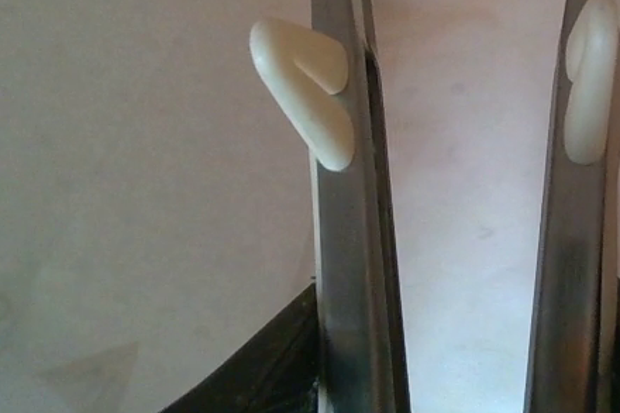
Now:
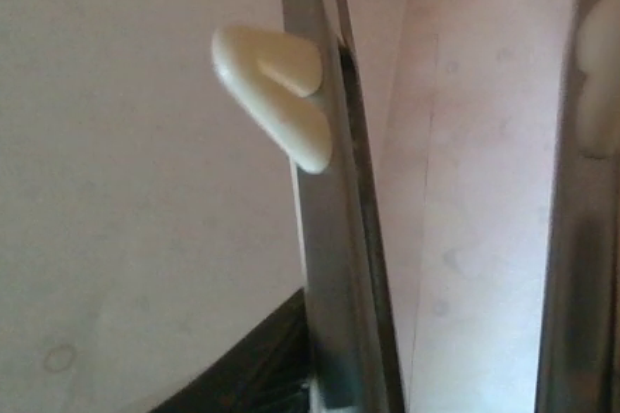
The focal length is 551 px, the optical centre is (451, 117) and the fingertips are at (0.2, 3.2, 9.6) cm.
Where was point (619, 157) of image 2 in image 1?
[605, 162]
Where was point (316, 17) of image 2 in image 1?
[344, 19]
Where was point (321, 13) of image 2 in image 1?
[350, 16]
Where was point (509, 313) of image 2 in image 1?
[443, 319]
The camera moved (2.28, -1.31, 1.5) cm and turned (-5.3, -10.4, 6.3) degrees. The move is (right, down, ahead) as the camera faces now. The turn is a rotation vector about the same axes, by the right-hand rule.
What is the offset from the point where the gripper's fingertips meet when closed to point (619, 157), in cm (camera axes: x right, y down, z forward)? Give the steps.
Match in image 1: (605, 162)
Lens distortion: small
Corrected for the turn = (605, 162) rotated by (5.3, 10.4, -6.3) degrees = (721, 88)
Disparity in x = 721 - 619 = 102 px
Pixels from centre = 721 - 451 = 270 px
Depth = (focal length * move right - pixels from centre * move ahead) / disparity = (551 * 2.28 - 270 * 1.5) / 102 = (1256.28 - 405) / 102 = 851.28 / 102 = 8.3 cm
Right of the camera = (x - centre x) * depth / focal length = (619 - 451) * 8.3 / 551 = 2.5 cm
Down from the camera = (y - centre y) * depth / focal length = (157 - 117) * 8.3 / 551 = 0.6 cm
Offset = (right, down, depth) - fingertips = (2.5, 0.6, 8.3) - (0.2, 3.2, 9.6) = (2.3, -2.6, -1.3) cm
If I closed now, would that point be between the fingertips? no
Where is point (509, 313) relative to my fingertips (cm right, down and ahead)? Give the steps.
Match in image 1: (443, 319)
Lens distortion: small
Corrected for the turn = (443, 319) rotated by (5.3, 10.4, -6.3) degrees = (562, 260)
Disparity in x = 562 - 509 = 53 px
Pixels from centre = 562 - 451 = 111 px
Depth = (focal length * move right - pixels from centre * move ahead) / disparity = (551 * 2.28 - 111 * 1.5) / 53 = (1256.28 - 166.5) / 53 = 1089.78 / 53 = 20.6 cm
Right of the camera = (x - centre x) * depth / focal length = (509 - 451) * 20.6 / 551 = 2.2 cm
Down from the camera = (y - centre y) * depth / focal length = (313 - 117) * 20.6 / 551 = 7.3 cm
Offset = (right, down, depth) - fingertips = (2.2, 7.3, 20.6) - (0.2, 3.2, 9.6) = (2.0, 4.1, 11.0) cm
If I closed now, would that point be between the fingertips? no
